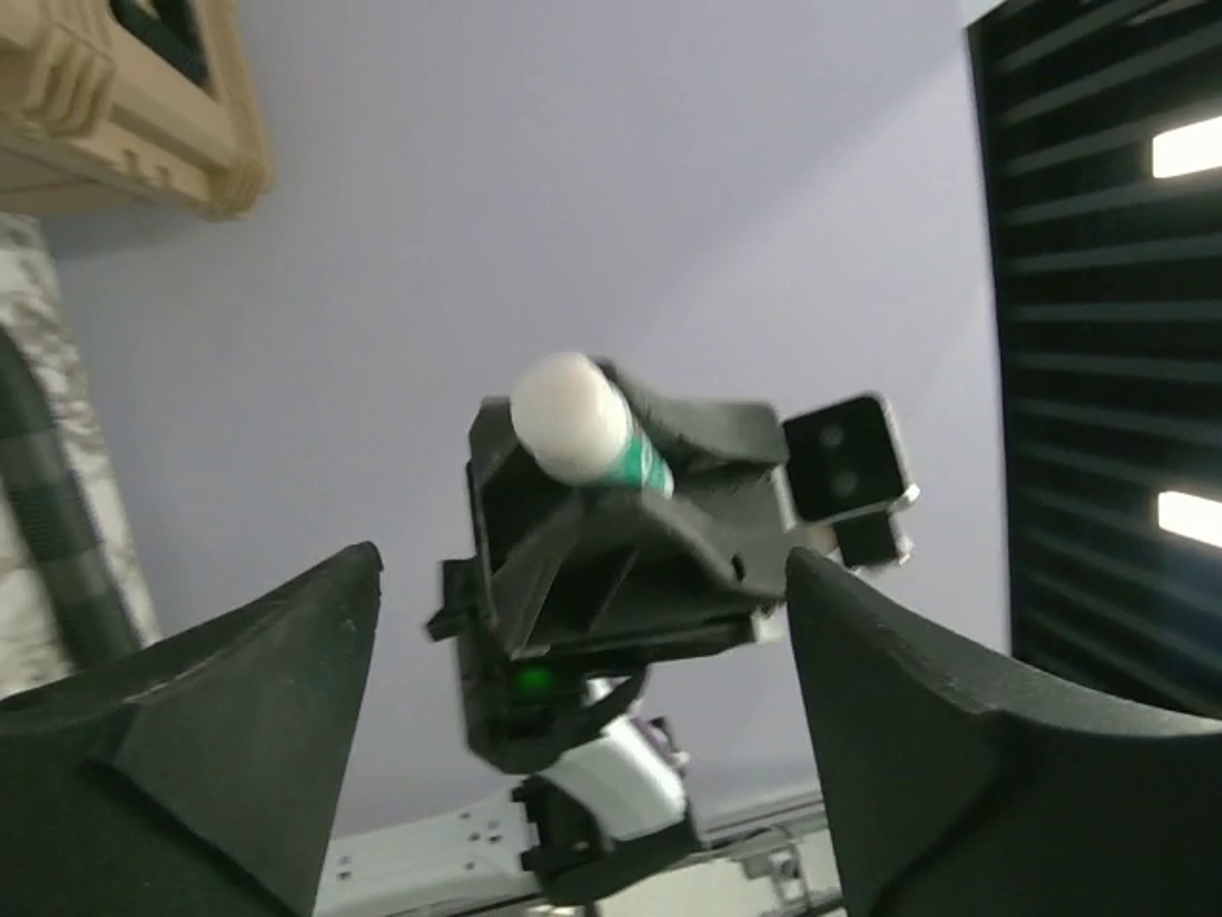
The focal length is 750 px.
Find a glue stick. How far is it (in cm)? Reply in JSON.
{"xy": [575, 421], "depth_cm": 12.5}
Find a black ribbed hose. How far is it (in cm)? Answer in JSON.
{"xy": [44, 495], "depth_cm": 56.5}
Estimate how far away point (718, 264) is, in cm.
79.6
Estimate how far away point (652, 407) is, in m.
0.19
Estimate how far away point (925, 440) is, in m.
0.85
